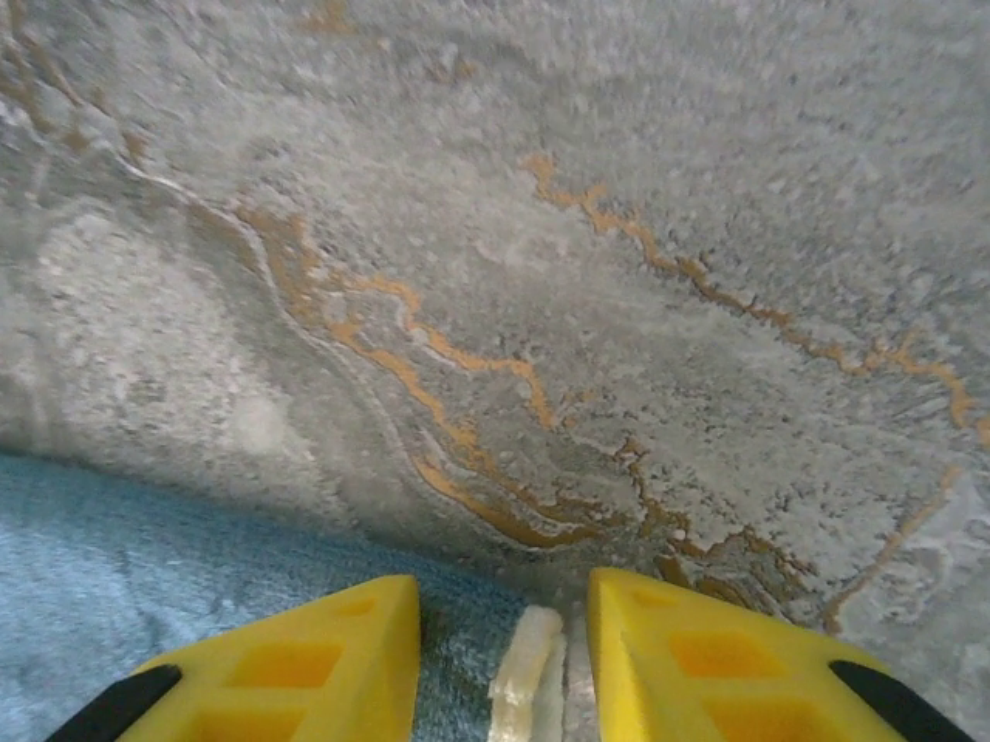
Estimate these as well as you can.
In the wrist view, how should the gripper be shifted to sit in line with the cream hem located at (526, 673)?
0.3 centimetres to the right / 0.7 centimetres down

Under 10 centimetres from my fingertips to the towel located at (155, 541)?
yes

